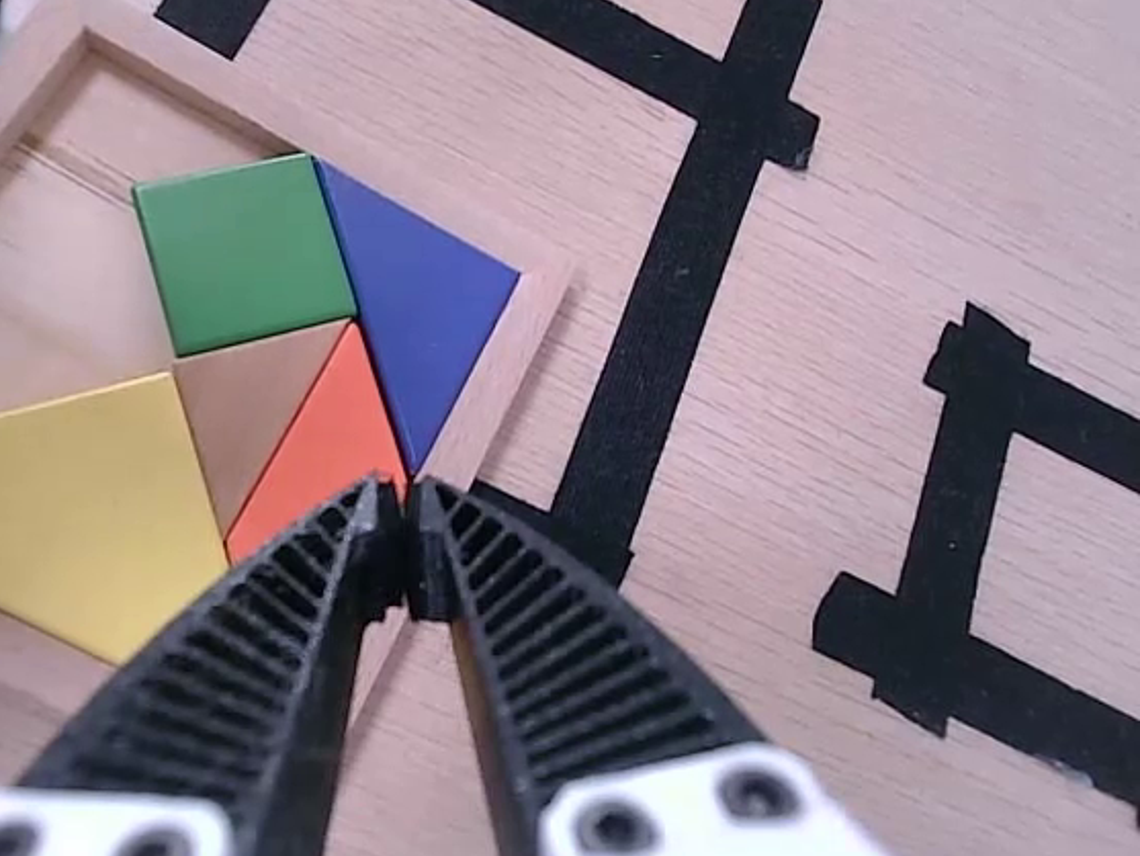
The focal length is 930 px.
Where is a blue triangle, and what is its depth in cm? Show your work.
Position in the image: (412, 302)
Opposite edges: (358, 320), (513, 268)
Size in the image = sqrt((513 - 358)^2 + (320 - 268)^2) = 163 px
Real size: about 3.5 cm
Distance from the camera = focal length * real size / size in the image = 930 * 3.5 / 163 = 20.0 cm
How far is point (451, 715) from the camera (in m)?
0.176
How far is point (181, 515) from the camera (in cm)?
16.7
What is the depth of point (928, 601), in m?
0.204
